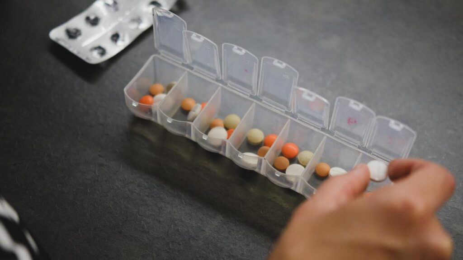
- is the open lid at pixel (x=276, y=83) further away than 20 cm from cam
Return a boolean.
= true
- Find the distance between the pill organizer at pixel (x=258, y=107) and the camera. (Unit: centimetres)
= 44.0
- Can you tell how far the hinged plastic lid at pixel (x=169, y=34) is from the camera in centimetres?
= 44.2
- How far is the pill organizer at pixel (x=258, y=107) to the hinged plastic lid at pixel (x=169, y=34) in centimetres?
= 5.9
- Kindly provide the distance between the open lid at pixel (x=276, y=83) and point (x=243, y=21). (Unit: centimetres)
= 7.8
